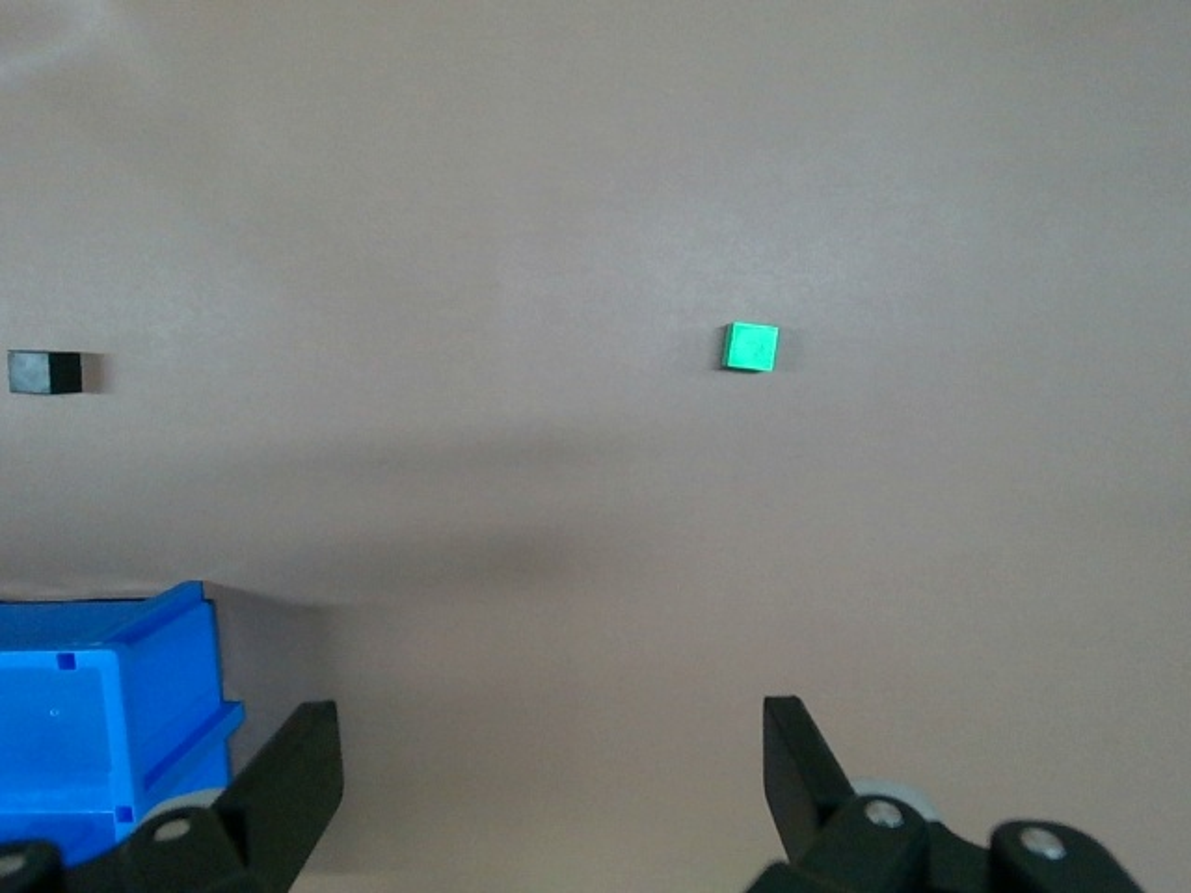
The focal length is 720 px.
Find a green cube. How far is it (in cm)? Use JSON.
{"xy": [750, 343], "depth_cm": 56.6}
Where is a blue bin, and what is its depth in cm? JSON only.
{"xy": [118, 720], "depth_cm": 50.5}
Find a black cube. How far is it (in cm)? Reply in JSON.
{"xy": [34, 371], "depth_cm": 58.8}
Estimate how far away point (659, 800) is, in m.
0.66
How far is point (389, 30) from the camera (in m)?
0.57
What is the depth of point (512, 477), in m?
0.62
